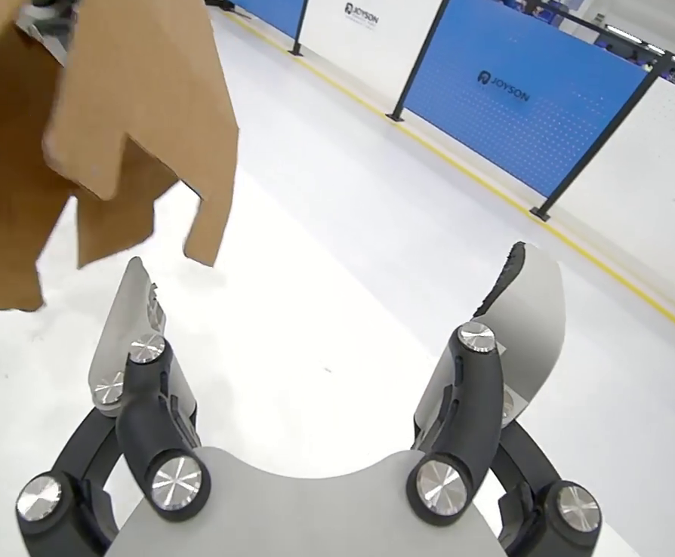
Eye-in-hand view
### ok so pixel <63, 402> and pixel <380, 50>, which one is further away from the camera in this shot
pixel <380, 50>

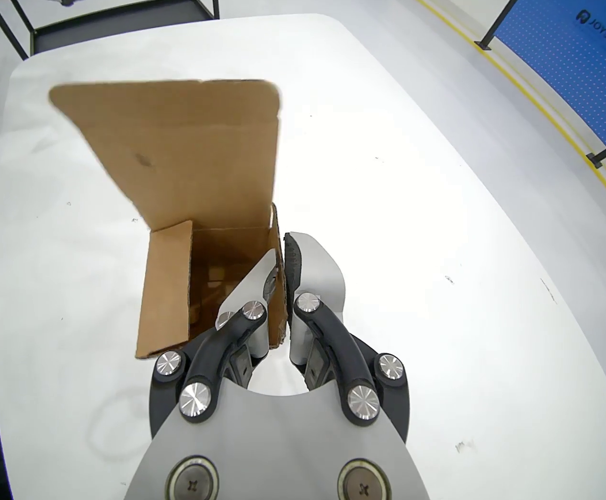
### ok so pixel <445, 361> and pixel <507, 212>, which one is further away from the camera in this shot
pixel <507, 212>

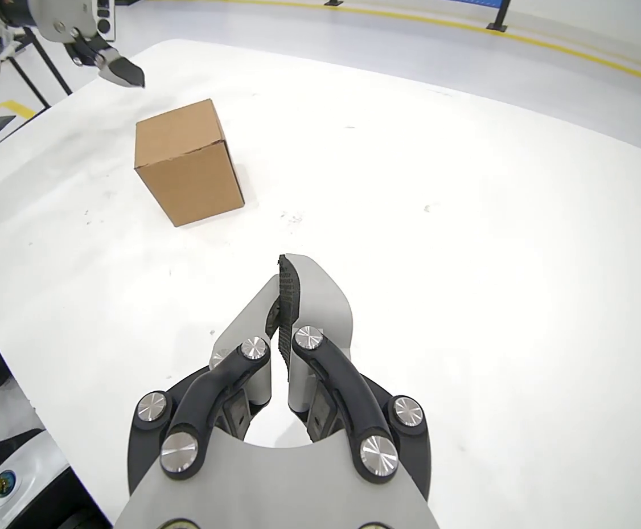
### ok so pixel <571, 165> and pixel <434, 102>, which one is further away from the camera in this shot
pixel <434, 102>

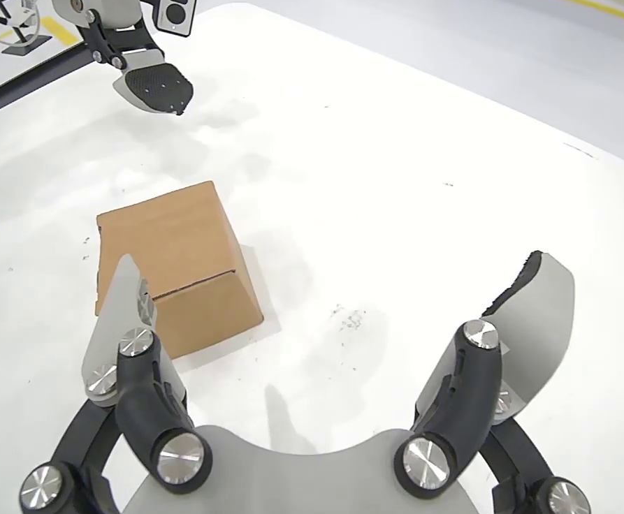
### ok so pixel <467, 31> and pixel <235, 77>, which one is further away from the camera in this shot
pixel <467, 31>

